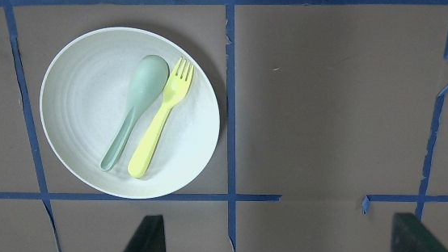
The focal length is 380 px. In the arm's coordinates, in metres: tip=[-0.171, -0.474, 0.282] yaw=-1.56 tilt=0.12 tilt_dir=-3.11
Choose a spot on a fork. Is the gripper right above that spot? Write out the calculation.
Fork: at (159, 124)
Where the gripper would land: (264, 84)
Error right in the image ≈ -0.120 m
Error up in the image ≈ -0.043 m
Image right, in the arm's axes = (cos(yaw), sin(yaw)) = (cos(-1.56), sin(-1.56)) = (0.011, -1.000)
Image up, in the arm's axes = (-sin(yaw), cos(yaw)) = (1.000, 0.011)
Move = error right × image right + error up × image up = -0.120 × (0.011, -1.000) + (-0.043) × (1.000, 0.011) = (-0.044, 0.120) m
New position = tip + move = (-0.171, -0.474) + (-0.044, 0.120) = (-0.215, -0.354) m
Length of the move = √((-0.044)² + 0.120²) = 0.128 m
Lined up (within 0.02 m)? 0.128 ≥ 0.02, so no
